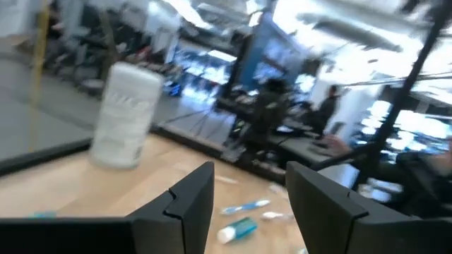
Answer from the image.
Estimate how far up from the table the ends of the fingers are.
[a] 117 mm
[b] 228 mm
b
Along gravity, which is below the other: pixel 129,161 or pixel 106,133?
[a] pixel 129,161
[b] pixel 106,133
a
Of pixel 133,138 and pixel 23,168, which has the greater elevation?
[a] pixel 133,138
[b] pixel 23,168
a
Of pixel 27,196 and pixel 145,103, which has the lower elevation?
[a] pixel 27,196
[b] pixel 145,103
a
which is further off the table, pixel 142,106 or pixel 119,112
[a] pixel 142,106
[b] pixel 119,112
a
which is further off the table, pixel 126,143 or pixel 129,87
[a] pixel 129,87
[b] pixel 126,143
a
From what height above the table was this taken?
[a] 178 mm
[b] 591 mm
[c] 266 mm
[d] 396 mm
c
